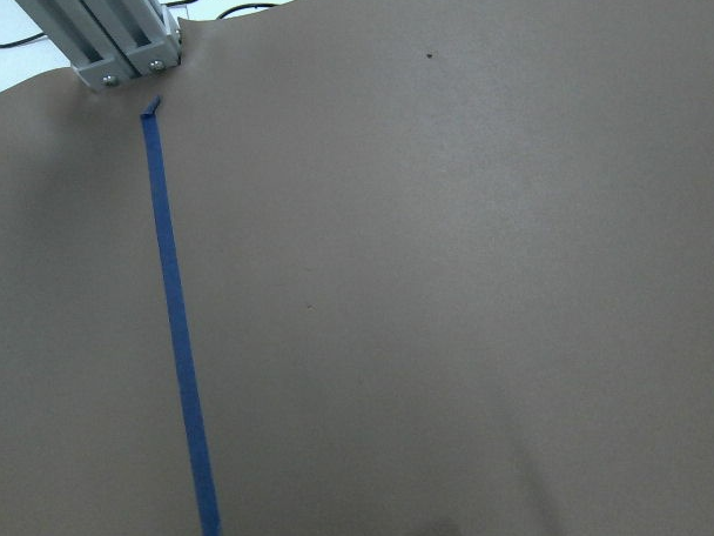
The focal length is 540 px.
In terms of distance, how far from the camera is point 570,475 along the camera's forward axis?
0.256m

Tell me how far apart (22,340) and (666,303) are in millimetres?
357

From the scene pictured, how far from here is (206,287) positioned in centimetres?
31.3

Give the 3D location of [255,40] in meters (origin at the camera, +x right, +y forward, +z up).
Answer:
(-0.069, 0.367, 0.154)

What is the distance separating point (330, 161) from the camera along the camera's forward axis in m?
0.329

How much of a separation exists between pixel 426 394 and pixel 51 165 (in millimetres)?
283

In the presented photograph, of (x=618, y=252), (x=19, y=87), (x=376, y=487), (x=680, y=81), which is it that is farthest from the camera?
(x=19, y=87)

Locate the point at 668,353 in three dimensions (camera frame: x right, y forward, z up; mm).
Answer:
(154, 268, -42)

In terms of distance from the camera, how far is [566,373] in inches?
10.69

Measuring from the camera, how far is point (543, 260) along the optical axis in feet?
0.958

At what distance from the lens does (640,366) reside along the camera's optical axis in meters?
0.268

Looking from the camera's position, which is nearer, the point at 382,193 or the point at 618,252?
the point at 618,252

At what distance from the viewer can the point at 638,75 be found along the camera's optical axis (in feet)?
1.051

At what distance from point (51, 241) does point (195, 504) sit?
0.185m

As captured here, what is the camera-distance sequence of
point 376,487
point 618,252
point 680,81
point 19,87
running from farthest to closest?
point 19,87 → point 680,81 → point 618,252 → point 376,487

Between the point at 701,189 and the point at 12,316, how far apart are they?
40.0cm

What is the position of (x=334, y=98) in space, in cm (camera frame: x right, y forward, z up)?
(-1.5, 34.4, 10.8)

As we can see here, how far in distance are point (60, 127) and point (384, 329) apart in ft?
0.856

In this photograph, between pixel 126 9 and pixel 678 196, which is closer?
pixel 678 196

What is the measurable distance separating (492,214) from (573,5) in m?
0.154

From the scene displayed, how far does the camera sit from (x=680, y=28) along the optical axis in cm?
32.7

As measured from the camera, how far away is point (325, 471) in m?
0.271

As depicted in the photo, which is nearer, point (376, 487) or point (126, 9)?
point (376, 487)
